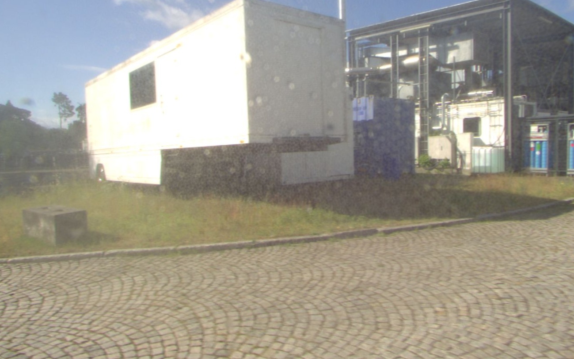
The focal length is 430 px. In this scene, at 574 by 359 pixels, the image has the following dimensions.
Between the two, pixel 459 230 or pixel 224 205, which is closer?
pixel 459 230

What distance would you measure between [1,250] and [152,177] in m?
4.93

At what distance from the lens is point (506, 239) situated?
646cm

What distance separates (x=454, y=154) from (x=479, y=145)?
1081 millimetres

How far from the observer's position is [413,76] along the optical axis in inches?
830

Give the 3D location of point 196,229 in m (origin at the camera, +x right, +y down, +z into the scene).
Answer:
(-1.46, 0.77, 7.04)

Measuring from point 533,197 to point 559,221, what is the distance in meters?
2.33

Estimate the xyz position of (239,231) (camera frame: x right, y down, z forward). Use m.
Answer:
(-0.76, 0.80, 6.93)

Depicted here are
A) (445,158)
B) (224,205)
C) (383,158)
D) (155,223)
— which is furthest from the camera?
(445,158)

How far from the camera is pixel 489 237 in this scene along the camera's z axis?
6.60 m

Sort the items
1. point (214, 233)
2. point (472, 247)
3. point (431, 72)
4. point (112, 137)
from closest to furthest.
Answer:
point (472, 247) → point (214, 233) → point (112, 137) → point (431, 72)

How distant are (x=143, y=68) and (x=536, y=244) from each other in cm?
970

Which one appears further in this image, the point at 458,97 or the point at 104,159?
the point at 458,97

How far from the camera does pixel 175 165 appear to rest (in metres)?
11.4

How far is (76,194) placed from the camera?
1160cm

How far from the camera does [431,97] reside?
68.0 ft

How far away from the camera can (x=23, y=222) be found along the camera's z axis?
786cm

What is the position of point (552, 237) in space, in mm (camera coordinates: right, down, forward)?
(3995, 841, 6487)

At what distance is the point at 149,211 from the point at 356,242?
4379 mm

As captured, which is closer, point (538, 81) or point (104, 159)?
point (104, 159)

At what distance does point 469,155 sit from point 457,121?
1686 millimetres

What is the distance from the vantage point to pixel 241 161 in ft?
40.3

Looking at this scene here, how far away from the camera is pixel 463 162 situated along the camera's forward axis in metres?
18.4
